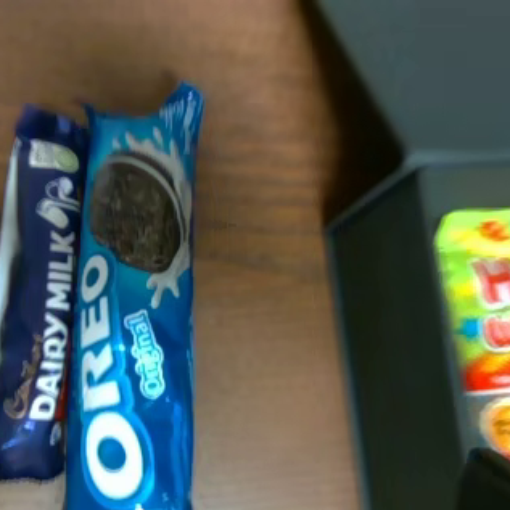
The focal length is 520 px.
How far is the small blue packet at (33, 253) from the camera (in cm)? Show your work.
Real size ≈ 14.3 cm
Opposite edges: (16, 476), (44, 112)
Size in the image = √((44 - 16)² + (476 - 112)²) = 365 px
Distance = focal length × real size / size in the image = 520 × 14.3 / 365 = 20.4 cm
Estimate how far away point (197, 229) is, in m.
0.24
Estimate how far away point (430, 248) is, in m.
0.17
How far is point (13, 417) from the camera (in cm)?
19.3
